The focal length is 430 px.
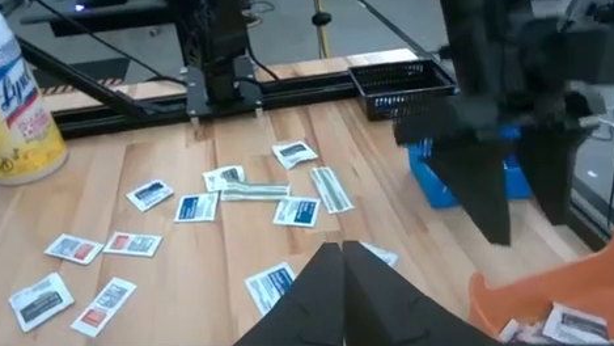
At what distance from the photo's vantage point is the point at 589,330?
357 mm

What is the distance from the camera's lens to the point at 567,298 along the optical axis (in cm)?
39.2

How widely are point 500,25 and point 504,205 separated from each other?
4.52 inches

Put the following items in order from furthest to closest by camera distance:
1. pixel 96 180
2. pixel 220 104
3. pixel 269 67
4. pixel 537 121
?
pixel 269 67, pixel 220 104, pixel 96 180, pixel 537 121

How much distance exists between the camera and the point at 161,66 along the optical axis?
2.865m

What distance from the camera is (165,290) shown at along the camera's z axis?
1.411 feet

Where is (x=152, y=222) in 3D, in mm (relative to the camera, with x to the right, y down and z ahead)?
(-189, 60, 513)

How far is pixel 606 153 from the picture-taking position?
6.558 feet

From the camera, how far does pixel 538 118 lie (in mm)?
299

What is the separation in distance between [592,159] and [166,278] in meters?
2.125

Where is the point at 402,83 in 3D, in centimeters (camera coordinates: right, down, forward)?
(16.7, -15.7, 75.3)

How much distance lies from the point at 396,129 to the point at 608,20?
10.108 feet

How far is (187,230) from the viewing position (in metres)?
0.500

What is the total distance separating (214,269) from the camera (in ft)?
1.477

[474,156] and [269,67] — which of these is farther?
[269,67]

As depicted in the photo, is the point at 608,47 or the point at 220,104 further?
the point at 220,104

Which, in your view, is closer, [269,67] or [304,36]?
[269,67]

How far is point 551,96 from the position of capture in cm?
28.6

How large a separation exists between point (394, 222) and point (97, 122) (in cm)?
50.0

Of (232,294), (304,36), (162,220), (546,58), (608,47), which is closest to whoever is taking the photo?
(608,47)

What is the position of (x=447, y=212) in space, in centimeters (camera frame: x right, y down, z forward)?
(16.7, 4.8, 50.8)

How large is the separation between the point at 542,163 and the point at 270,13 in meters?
3.851

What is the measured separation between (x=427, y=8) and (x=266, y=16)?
141.9 cm
